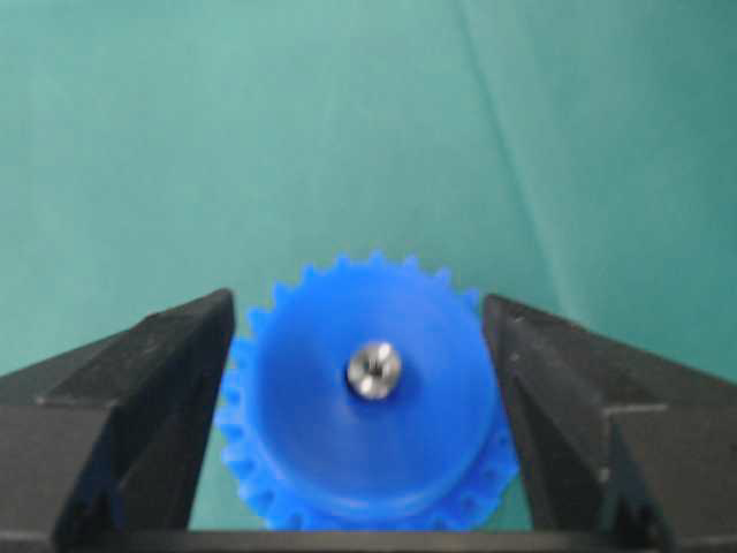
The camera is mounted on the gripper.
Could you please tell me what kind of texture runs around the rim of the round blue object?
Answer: The rim has a row of small, evenly spaced teeth.
Along the viewing direction, how far away is pixel column 365, row 522? Use centimetres. A rough figure will do. Number only.
Answer: 17
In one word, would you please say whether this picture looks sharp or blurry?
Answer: Blurry
Camera-wise, pixel column 197, row 161 or pixel column 35, row 498, which is closer?
Answer: pixel column 35, row 498
So which is further, the silvery shaft at column 374, row 372 or pixel column 453, row 237?
Answer: pixel column 453, row 237
Is pixel column 172, row 285 more distant from the camera than 38 cm? True or false?
Answer: False
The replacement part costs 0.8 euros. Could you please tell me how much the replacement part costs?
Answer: The replacement part costs 0.8 euros.
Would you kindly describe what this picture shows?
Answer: A round, toothed blue part with a shiny metal piece at its centre sits between two dark gripper fingers, with a green surface behind it.
